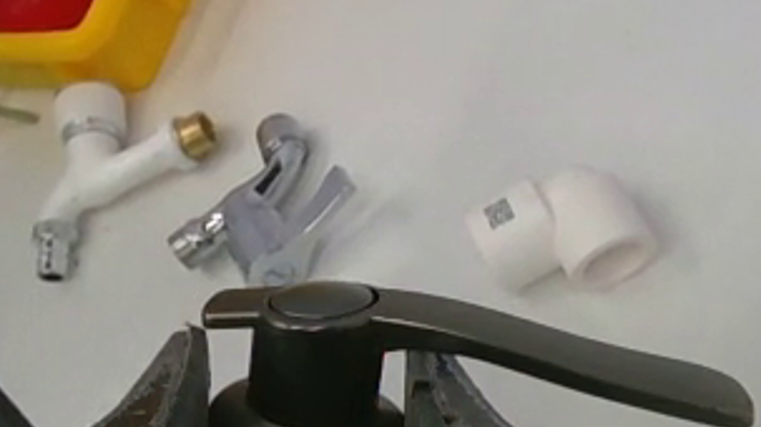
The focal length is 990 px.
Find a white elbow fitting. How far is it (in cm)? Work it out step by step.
Pixel: (573, 219)
Endpoints: (497, 275), (628, 197)
Span in the image = sqrt((628 - 497)**2 + (275 - 197)**2) = 152 px
Real span ~ 5.5 cm
Distance = focal length * real span / span in the image = 990 * 5.5 / 152 = 35.8 cm
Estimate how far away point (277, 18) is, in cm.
52.8
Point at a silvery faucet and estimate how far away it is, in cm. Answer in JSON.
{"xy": [272, 242], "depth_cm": 42.2}
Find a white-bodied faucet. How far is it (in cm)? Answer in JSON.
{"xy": [104, 169], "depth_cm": 50.4}
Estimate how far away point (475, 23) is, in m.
0.460
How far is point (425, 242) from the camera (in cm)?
41.6
